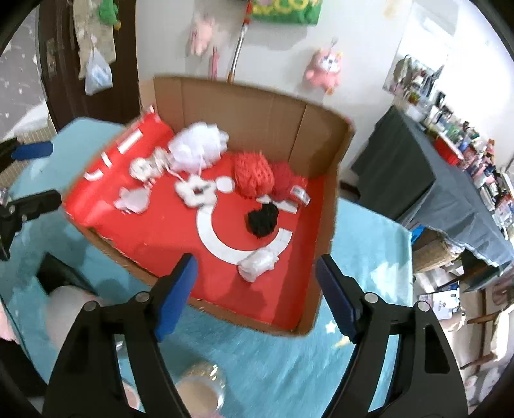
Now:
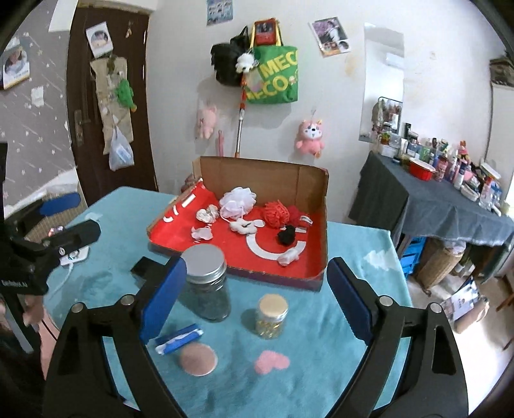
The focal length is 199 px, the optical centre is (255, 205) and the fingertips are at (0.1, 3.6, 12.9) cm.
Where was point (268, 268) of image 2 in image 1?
[220, 281]
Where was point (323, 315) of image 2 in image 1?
[287, 371]
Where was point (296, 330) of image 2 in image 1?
[246, 385]
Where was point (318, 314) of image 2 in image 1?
[281, 370]
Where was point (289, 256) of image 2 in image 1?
[259, 265]
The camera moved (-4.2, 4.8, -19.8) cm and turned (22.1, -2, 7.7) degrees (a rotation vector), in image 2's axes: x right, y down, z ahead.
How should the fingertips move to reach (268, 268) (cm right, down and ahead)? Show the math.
Same point in image 1: (220, 281)
Lens distortion: small
Without the rotation = (220, 281) rotated by (-22.1, 2, -7.7) degrees = (238, 395)
Parallax in y = 395 − 268 = 127 px
Pixels from centre = 395 − 205 = 190 px
Depth = (focal length × move down − pixels from centre × move ahead) / parallax = (199 × 4.8 − 190 × (-19.8)) / 127 = (955.2 − (-3762)) / 127 = 4717.2 / 127 = 37.1 cm
Right of the camera ≈ 2.6 cm
Down from the camera ≈ 12.3 cm
From the fingertips = (right, down, depth) − fingertips = (2.6, 12.3, 37.1) − (0.1, 3.6, 12.9) = (2.5, 8.7, 24.2) cm
Between the fingers? no
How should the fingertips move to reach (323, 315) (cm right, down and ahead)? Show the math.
Same point in image 1: (287, 371)
Lens distortion: too large to triangulate
Depth by eye ≈ 28.0 cm
Right of the camera ≈ 11.4 cm
Down from the camera ≈ 18.3 cm
From the fingertips = (right, down, depth) − fingertips = (11.4, 18.3, 28.0) − (0.1, 3.6, 12.9) = (11.3, 14.7, 15.1) cm
Between the fingers? no
